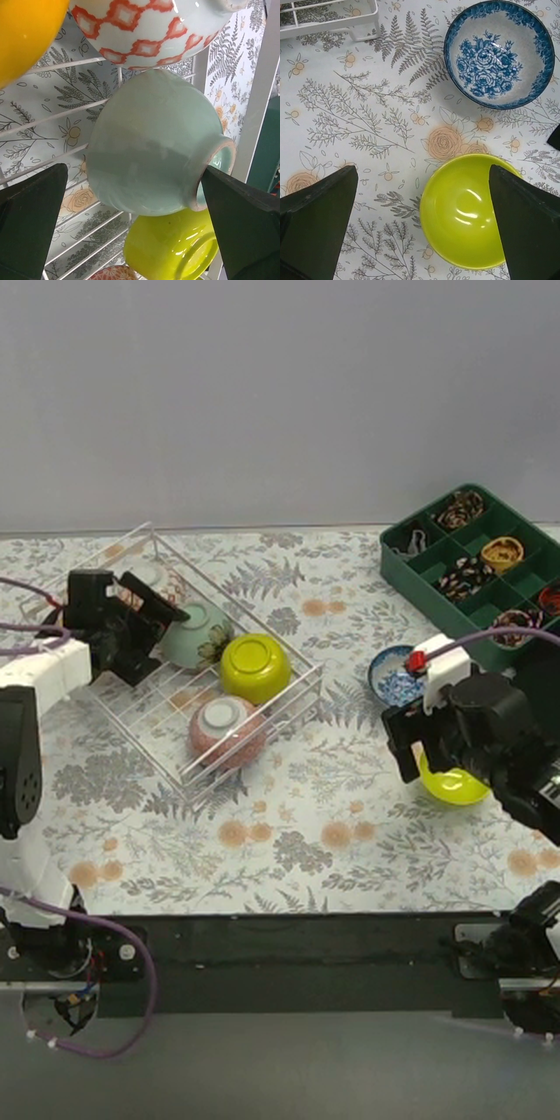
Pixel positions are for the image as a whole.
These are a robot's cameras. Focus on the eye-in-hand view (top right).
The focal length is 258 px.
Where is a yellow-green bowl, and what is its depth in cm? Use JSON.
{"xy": [467, 220], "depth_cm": 28.0}
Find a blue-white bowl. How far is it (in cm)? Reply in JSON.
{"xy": [499, 53], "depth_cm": 31.2}
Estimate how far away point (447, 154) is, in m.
0.31
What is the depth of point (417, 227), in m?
0.30
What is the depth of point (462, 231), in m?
0.28
